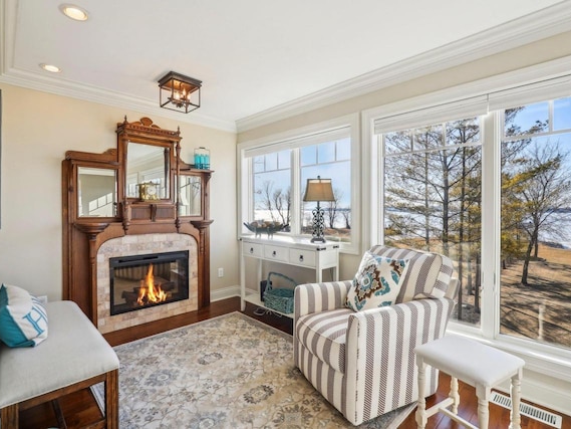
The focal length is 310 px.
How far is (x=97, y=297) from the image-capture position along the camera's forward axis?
3106 millimetres

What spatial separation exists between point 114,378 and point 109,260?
1.79 metres

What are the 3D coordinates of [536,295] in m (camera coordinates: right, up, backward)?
(1.76, -0.57, -2.19)

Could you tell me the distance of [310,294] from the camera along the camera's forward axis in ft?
7.60

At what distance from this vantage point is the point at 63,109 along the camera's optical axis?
9.66 ft

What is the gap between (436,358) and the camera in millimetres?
1565

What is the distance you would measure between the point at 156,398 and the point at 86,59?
8.52 ft

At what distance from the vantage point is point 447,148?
2.55m

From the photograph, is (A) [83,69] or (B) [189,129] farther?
(B) [189,129]

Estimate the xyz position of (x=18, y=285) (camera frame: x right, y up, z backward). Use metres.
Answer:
(-2.38, -0.63, -2.71)

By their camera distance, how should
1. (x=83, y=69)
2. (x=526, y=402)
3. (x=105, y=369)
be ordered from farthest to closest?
(x=83, y=69)
(x=526, y=402)
(x=105, y=369)

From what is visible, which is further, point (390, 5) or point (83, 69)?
point (83, 69)

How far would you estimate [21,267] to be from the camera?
107 inches

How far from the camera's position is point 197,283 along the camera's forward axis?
387cm

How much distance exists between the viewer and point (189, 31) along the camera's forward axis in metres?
2.07

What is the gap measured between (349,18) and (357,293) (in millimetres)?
1858

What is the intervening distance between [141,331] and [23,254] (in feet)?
4.22

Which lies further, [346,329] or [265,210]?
[265,210]

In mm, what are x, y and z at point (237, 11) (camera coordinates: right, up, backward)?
(-293, 1229, -1869)

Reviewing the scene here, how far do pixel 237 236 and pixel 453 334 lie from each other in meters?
2.89

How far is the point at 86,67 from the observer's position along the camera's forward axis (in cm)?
259

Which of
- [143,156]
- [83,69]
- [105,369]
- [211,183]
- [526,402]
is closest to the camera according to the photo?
[105,369]

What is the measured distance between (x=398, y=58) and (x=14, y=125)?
333 centimetres
